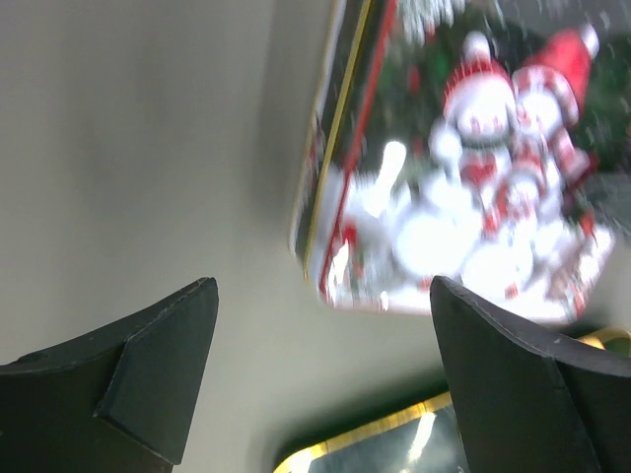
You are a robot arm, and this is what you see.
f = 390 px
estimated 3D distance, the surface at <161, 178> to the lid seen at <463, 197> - 15 cm
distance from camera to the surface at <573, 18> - 16 cm
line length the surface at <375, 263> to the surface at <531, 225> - 8 cm
